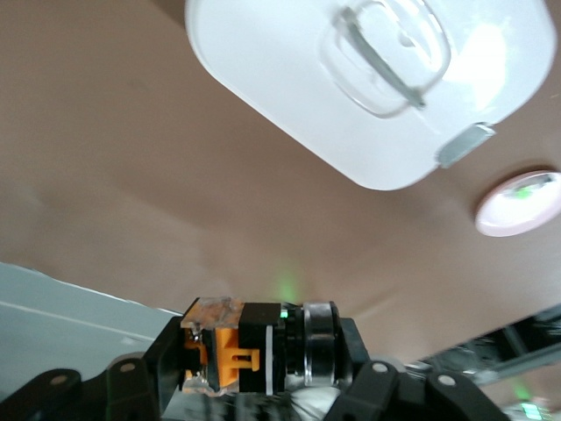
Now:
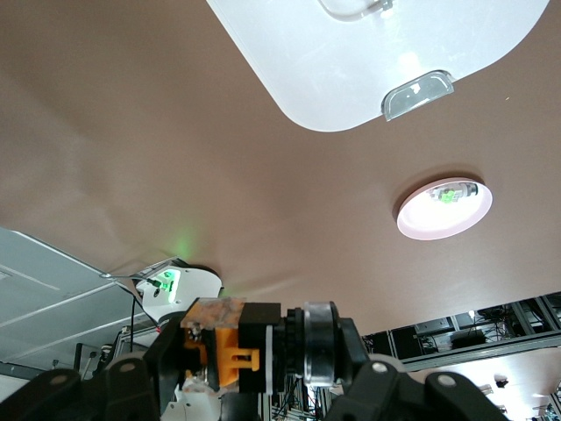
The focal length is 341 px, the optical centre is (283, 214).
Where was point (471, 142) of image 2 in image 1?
[530, 140]
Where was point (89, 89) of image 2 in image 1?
[202, 195]
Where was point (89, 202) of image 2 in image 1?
[211, 274]
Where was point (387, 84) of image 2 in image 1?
[436, 144]
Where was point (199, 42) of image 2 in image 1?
[275, 141]
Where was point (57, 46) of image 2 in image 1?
[178, 175]
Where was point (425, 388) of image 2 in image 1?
on the gripper
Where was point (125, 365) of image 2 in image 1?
on the gripper
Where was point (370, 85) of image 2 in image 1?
[422, 149]
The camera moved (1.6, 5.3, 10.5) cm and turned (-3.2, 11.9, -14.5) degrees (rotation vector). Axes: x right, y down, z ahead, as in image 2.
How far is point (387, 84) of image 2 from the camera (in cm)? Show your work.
In image 1: (436, 144)
Lens distortion: small
Corrected for the turn = (436, 144) rotated by (3.2, -11.9, 14.5) degrees = (373, 159)
Disparity in y = 159 - 84 = 75 px
Pixels from centre = 159 - 214 = -55 px
Depth = (focal length × move down - pixels from centre × move ahead) / disparity = (341 × 5.3 - (-55) × 10.5) / 75 = (1807.3 - (-577.5)) / 75 = 2384.8 / 75 = 31.8 cm
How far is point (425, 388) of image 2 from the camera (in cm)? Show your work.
In image 1: it moves with the camera, so can't triangulate
Estimated depth ≈ 10.7 cm
